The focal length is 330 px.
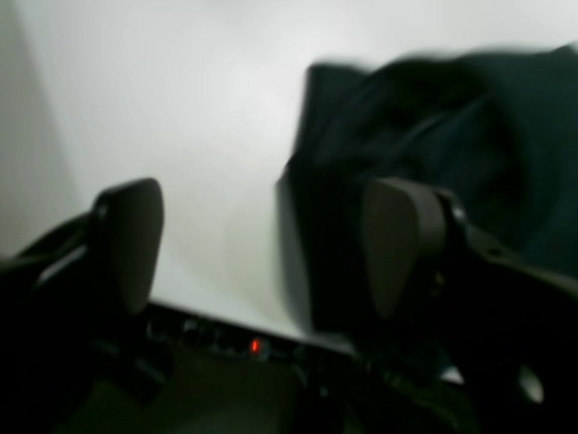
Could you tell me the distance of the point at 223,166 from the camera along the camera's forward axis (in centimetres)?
19.6

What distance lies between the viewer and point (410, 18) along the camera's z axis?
0.238 meters

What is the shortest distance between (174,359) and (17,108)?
165 mm

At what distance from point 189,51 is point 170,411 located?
20.0 centimetres

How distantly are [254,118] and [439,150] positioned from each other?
0.354 feet

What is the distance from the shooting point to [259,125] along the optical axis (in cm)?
20.4

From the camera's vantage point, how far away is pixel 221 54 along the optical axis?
20.6 centimetres

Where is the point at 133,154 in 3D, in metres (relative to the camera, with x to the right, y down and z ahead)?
(-0.091, -0.037, 0.186)

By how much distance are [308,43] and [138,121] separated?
0.397 feet

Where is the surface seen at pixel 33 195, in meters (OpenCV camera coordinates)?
(-0.141, -0.012, 0.170)

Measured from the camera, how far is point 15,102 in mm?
175

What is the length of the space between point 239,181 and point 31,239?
11.8cm

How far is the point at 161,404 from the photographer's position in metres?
0.144

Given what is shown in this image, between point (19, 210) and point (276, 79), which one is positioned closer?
point (19, 210)

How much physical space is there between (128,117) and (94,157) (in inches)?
1.20

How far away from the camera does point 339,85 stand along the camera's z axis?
0.699 ft

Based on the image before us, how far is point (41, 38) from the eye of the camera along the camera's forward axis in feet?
0.600

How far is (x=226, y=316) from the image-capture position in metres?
0.181

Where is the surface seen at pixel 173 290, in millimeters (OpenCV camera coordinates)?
(-65, 41, 178)
